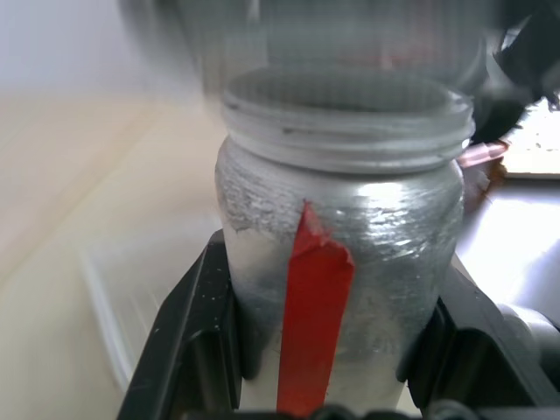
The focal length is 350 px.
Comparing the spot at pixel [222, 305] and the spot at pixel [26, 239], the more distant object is the spot at pixel [26, 239].
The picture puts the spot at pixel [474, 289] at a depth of 6.8cm.
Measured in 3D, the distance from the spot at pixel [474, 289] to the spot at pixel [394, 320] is 2.1cm.
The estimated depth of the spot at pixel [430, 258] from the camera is 5.7cm.
